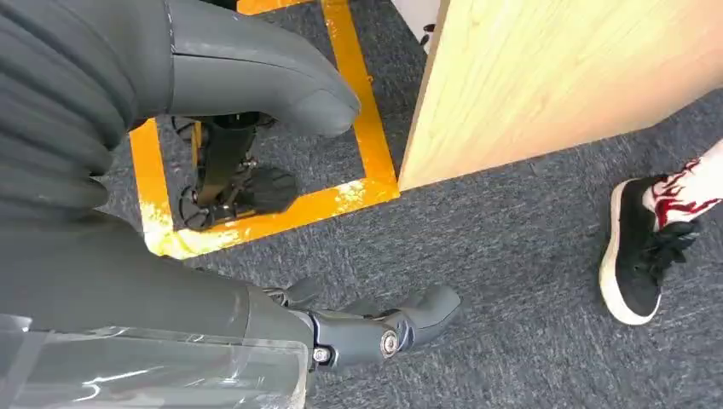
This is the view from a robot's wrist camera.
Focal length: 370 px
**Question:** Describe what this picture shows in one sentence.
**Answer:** A grey robotic hand is held above a dark grey carpet marked with orange-yellow tape, with a light wood-grain panel at the upper right and a person's foot in a black shoe at the right.

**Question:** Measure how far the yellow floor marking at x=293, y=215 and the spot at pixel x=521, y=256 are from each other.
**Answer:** 470 mm

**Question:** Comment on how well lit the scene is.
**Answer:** Fairly bright and evenly lit

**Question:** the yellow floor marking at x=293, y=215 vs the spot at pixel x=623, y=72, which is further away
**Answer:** That's the yellow floor marking at x=293, y=215.

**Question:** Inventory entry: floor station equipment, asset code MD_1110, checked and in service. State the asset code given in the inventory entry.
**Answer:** MD_1110

